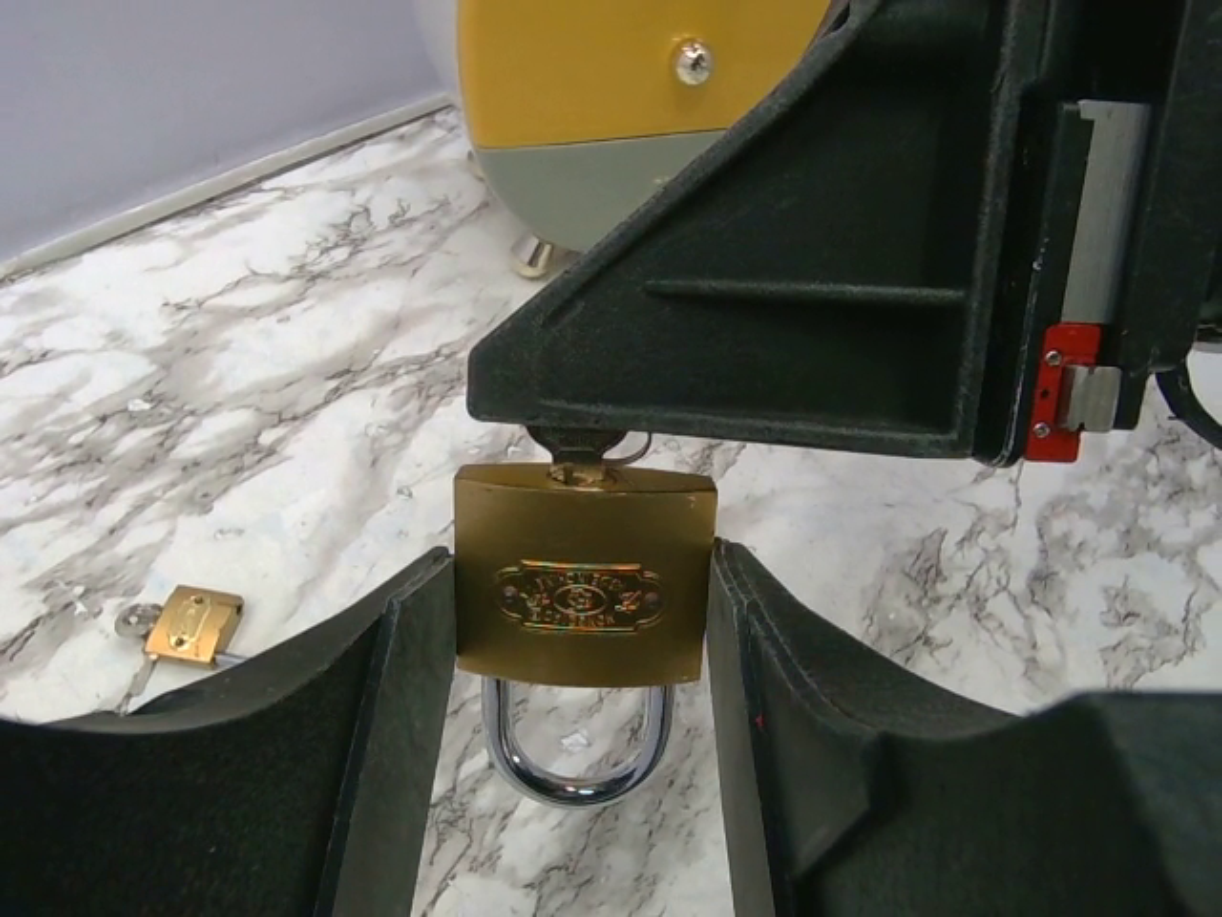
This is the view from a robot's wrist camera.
How wide must the gripper open to fit around the largest padlock? Answer in metres. Leave out the unit.
Answer: 0.045
